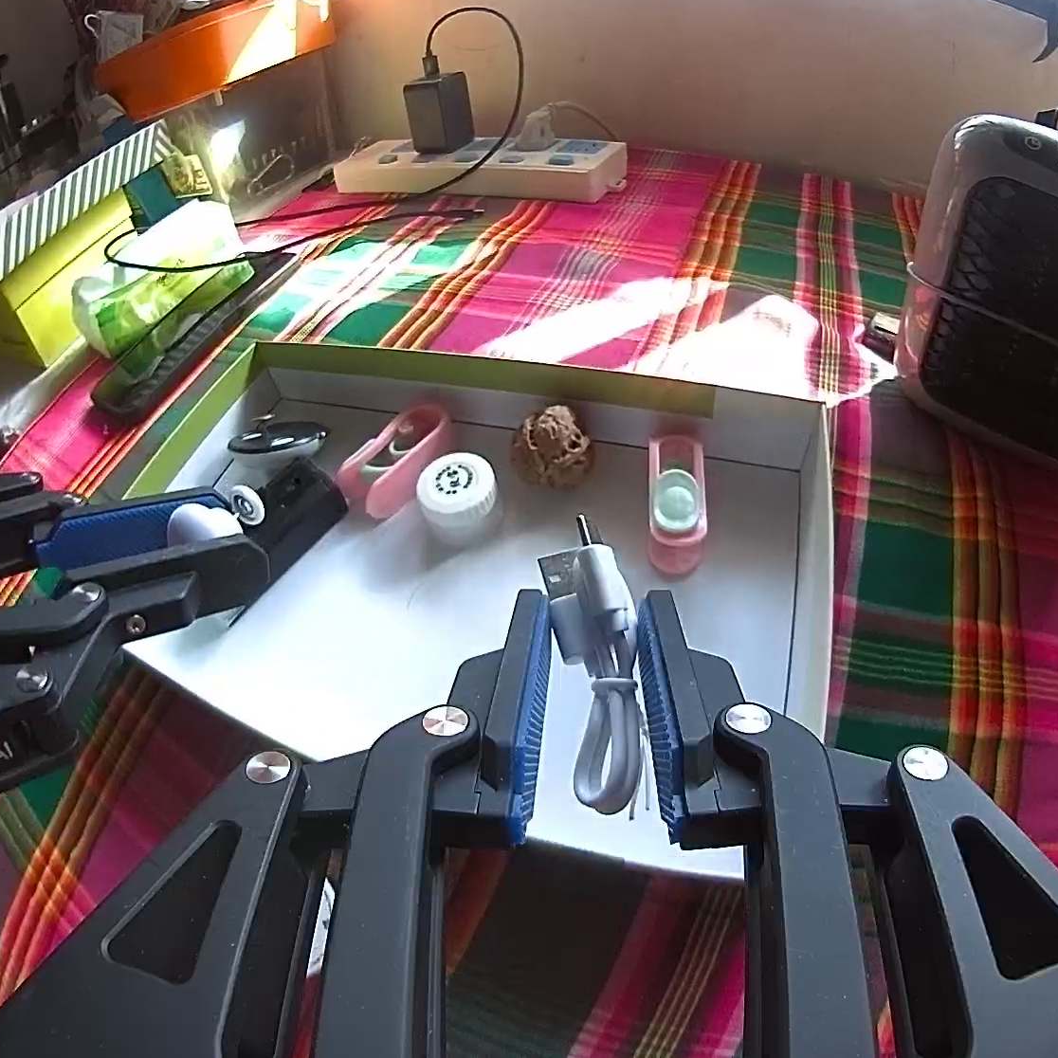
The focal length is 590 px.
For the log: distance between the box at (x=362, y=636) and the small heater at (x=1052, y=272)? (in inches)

10.5 in.

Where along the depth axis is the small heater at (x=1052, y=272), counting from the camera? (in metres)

0.147 m.

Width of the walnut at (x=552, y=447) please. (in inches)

1.0 in.

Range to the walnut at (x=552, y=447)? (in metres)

0.190 m.

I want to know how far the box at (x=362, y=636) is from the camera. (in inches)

6.8 in.

